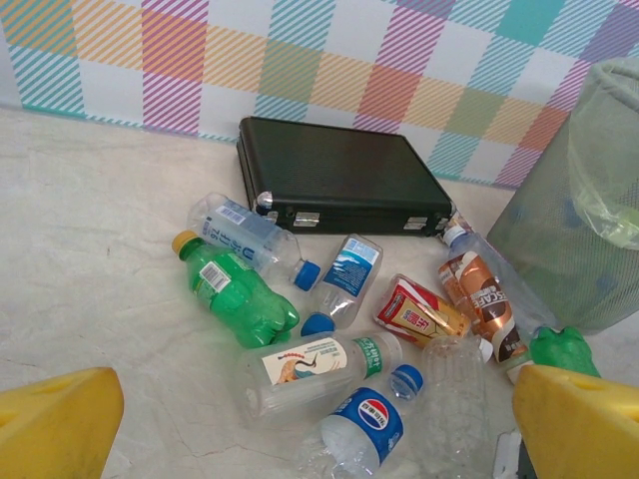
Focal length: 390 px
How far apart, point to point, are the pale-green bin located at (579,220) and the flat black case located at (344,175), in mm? ~292 mm
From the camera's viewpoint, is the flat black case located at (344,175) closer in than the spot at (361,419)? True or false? false
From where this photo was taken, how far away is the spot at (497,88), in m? ~0.687 m
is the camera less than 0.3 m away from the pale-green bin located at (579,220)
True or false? false
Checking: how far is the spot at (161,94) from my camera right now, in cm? ~61.5 cm
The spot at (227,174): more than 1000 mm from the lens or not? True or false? false
